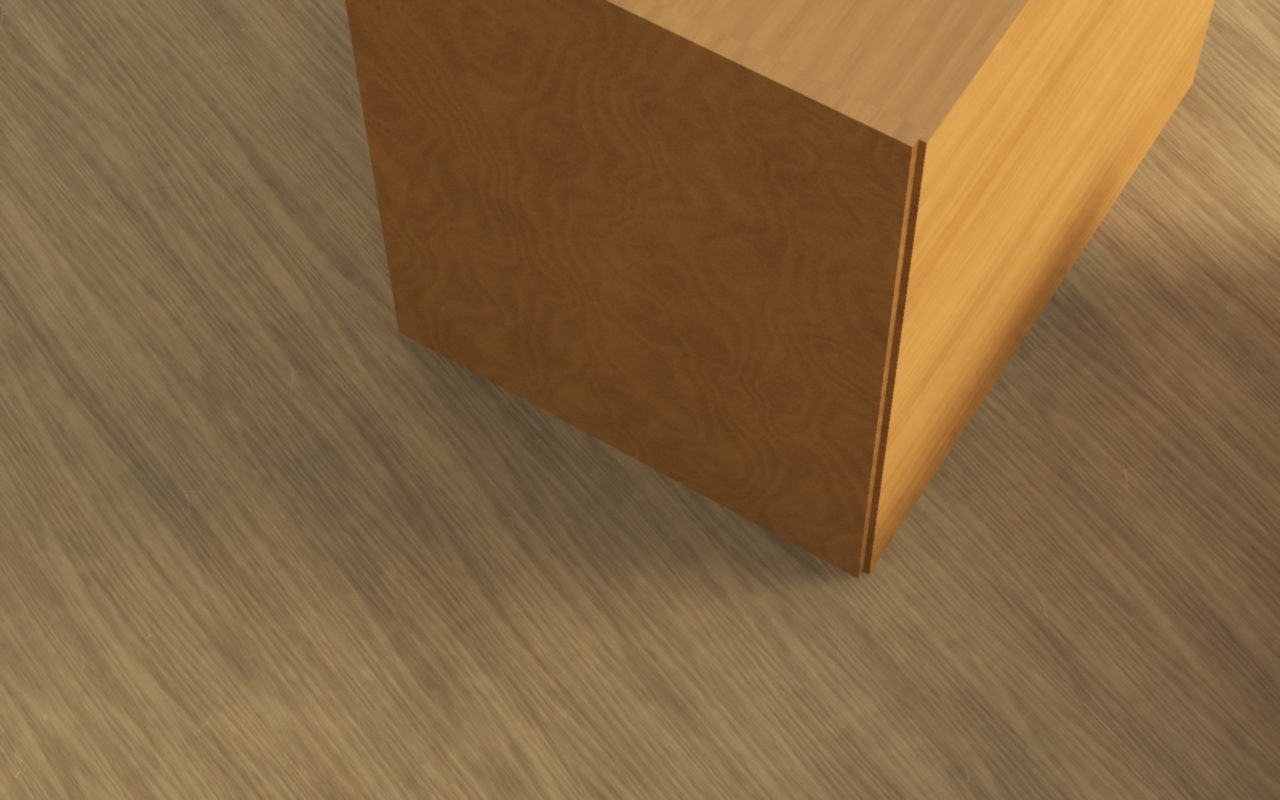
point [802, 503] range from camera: 1.23 m
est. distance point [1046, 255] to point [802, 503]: 0.18 m
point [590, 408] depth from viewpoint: 1.28 m
